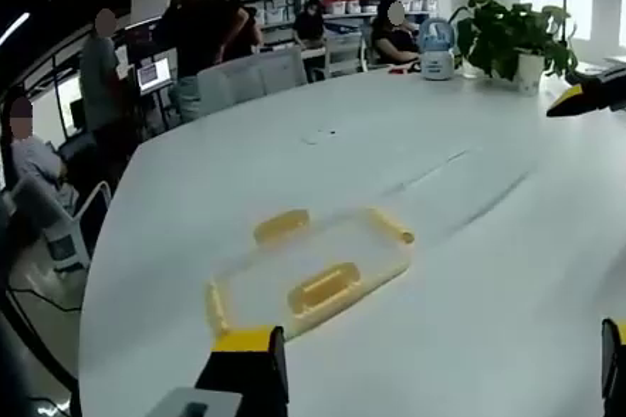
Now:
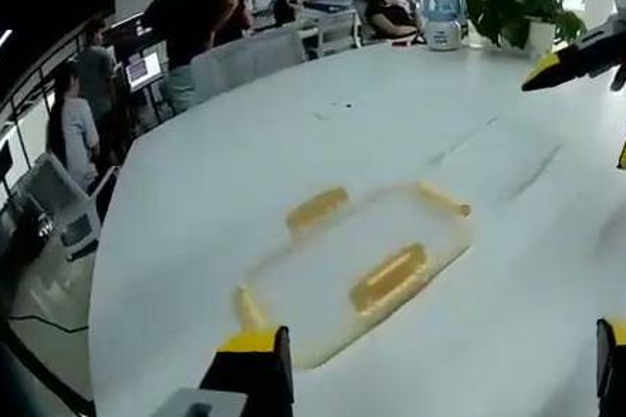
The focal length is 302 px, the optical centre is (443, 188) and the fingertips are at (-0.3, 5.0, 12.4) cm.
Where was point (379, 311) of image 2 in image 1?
[313, 316]
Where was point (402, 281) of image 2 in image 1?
[335, 293]
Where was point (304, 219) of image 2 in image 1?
[269, 234]
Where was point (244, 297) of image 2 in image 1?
[213, 293]
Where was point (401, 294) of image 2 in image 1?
[334, 304]
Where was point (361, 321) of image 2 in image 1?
[297, 322]
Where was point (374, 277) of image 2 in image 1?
[309, 286]
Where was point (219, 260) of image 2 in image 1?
[197, 261]
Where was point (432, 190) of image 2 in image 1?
[383, 217]
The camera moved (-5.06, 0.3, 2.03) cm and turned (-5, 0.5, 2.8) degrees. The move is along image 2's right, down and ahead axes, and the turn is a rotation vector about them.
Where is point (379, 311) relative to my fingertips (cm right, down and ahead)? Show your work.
Match in image 1: (313, 316)
Lens distortion: too large to triangulate
Estimated depth ≈ 17.5 cm
Right of the camera ≈ -4.0 cm
Down from the camera ≈ 7.7 cm
Offset = (right, down, depth) - fingertips = (-4.0, 7.7, 17.5) - (-0.3, 5.0, 12.4) = (-3.7, 2.7, 5.1) cm
Between the fingers? no
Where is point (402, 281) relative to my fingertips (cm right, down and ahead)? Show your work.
Match in image 1: (335, 293)
Lens distortion: too large to triangulate
Estimated depth ≈ 18.4 cm
Right of the camera ≈ -2.6 cm
Down from the camera ≈ 5.9 cm
Offset = (right, down, depth) - fingertips = (-2.6, 5.9, 18.4) - (-0.3, 5.0, 12.4) = (-2.3, 0.9, 6.0) cm
Between the fingers? no
